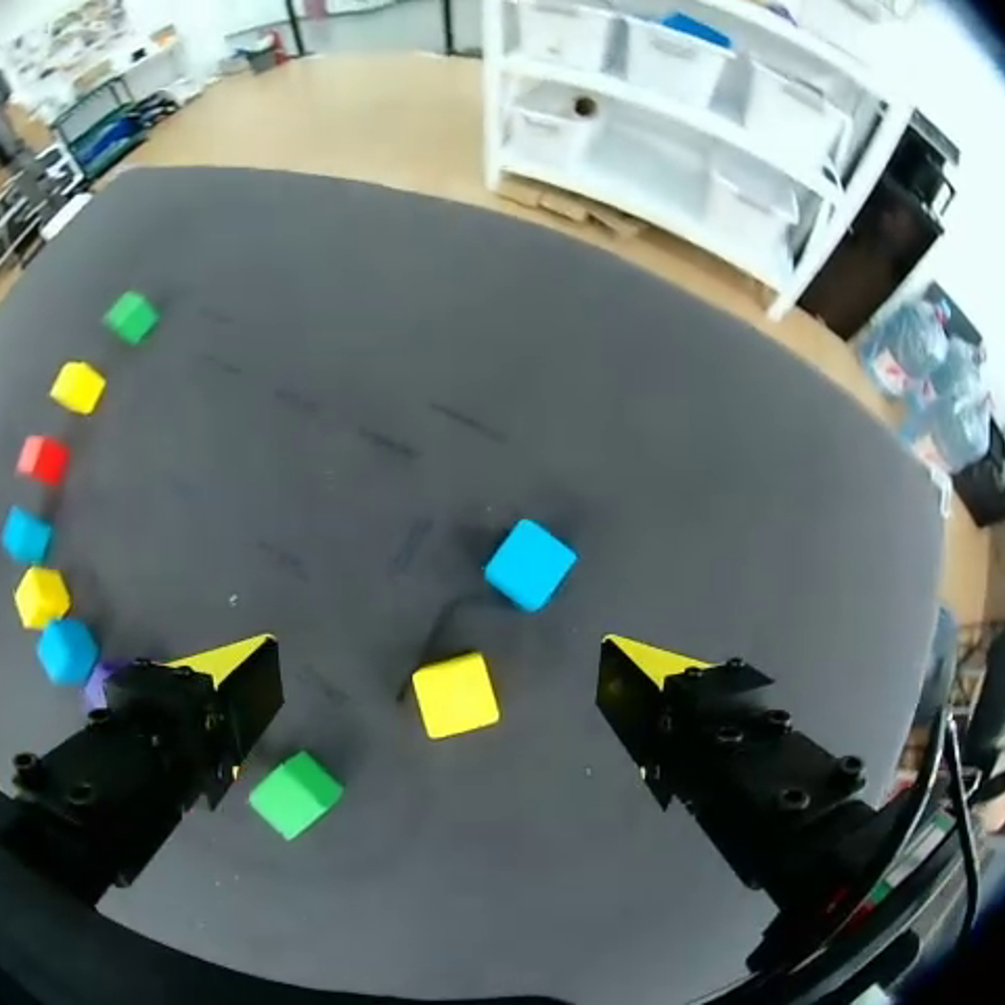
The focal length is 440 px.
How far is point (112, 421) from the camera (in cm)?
26.3
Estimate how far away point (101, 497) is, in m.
0.24
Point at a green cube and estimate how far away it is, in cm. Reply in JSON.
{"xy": [300, 790], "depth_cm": 15.6}
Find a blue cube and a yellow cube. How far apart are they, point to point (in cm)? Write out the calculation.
Blue cube: at (532, 560), depth ≈ 18.8 cm
Yellow cube: at (453, 689), depth ≈ 17.0 cm
Gap across the image ≈ 6.3 cm
Depth gap = 18.8 - 17.0 = 1.8 cm
Straight-line distance = √(gap across the image² + depth gap²) = √(6.3² + 1.8²) = 6.6 cm
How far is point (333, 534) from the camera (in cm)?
22.7
